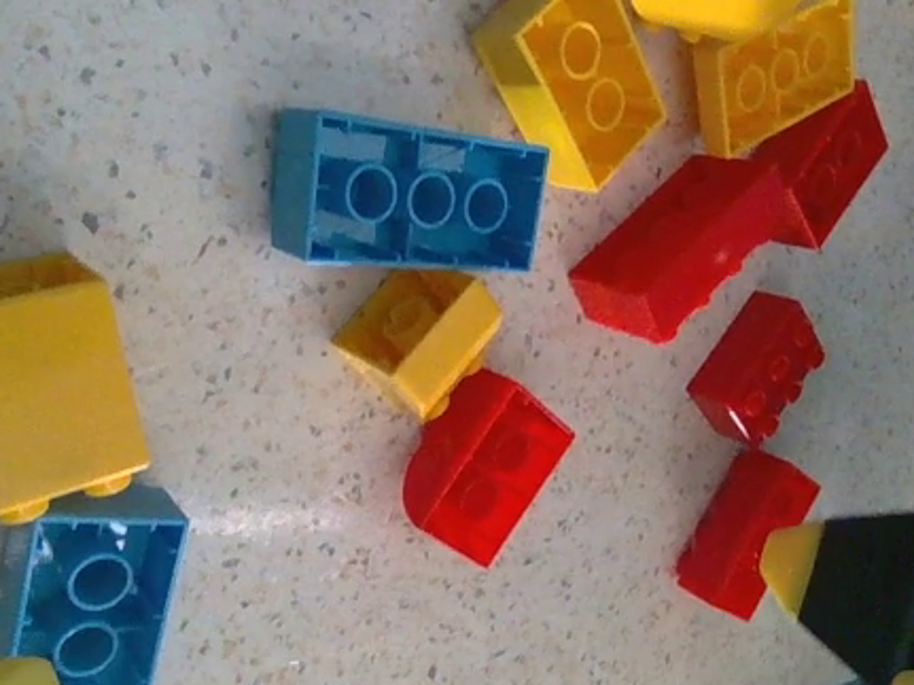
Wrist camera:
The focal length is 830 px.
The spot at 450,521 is 1 inch above the table.
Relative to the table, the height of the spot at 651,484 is 0 inches.
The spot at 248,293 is 0 inches above the table.
